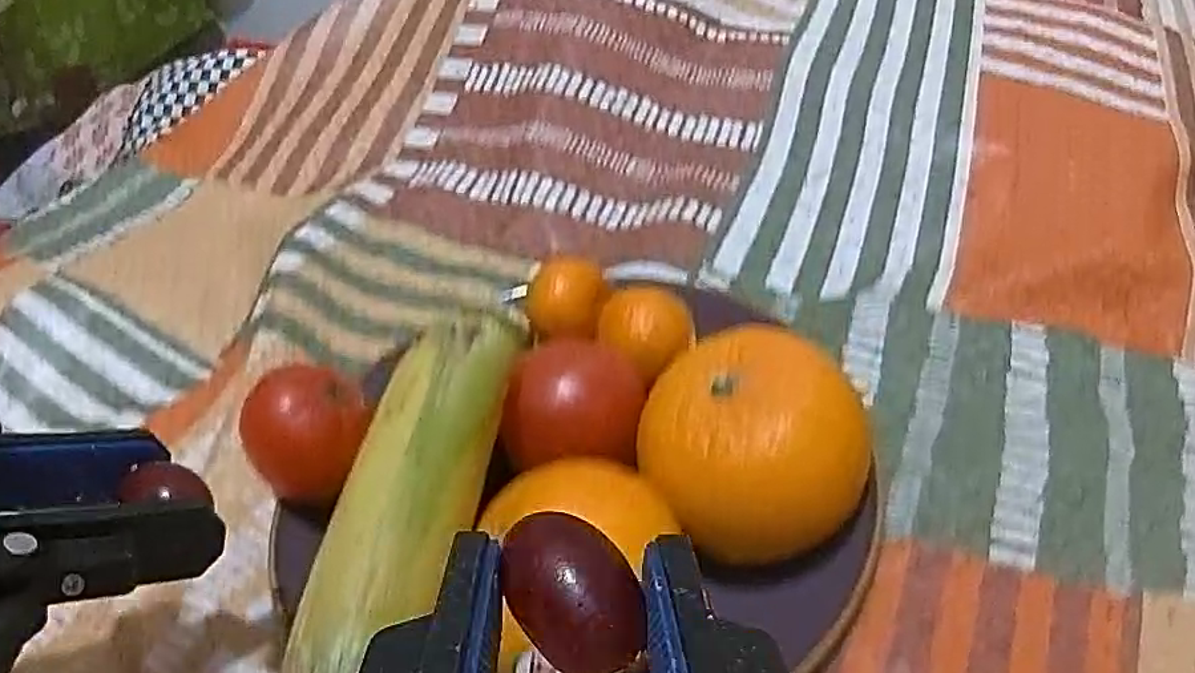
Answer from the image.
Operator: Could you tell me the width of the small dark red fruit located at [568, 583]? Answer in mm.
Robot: I'd put it at 19 mm.
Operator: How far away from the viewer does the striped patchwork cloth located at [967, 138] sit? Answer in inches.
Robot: Somewhere near 14.1 in.
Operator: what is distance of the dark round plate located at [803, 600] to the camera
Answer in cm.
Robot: Around 20.9 cm.
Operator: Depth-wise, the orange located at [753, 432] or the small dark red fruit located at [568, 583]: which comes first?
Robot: The closer one is the small dark red fruit.
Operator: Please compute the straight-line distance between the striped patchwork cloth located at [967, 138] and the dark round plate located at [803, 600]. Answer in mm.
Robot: About 265 mm, straight-line.
